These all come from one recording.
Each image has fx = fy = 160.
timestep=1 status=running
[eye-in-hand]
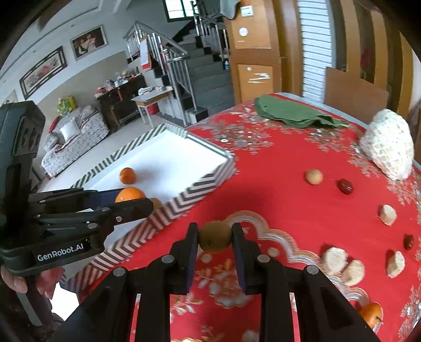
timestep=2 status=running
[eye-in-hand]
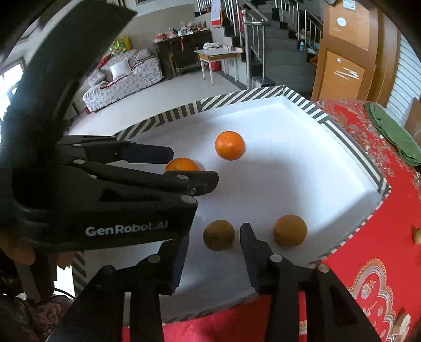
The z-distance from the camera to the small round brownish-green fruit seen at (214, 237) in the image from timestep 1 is 109 millimetres.
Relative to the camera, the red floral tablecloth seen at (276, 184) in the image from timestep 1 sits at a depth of 227 millimetres.
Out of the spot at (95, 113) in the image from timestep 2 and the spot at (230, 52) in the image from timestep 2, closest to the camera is the spot at (230, 52) in the image from timestep 2.
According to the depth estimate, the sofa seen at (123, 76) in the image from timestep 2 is 2181 millimetres from the camera.
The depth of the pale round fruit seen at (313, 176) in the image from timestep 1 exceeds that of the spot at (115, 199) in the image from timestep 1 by 56 millimetres.
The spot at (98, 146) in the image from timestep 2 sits 102 millimetres from the camera.
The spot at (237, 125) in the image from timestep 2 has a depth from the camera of 213 millimetres.
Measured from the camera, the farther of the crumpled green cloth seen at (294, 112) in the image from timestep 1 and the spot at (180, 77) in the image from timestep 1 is the spot at (180, 77) in the image from timestep 1.
